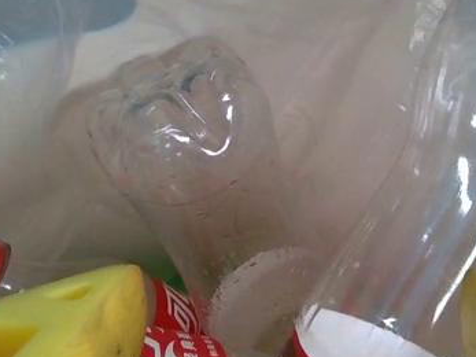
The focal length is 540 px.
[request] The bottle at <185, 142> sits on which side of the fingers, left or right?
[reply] left
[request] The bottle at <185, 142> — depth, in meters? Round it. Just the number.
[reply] 0.17
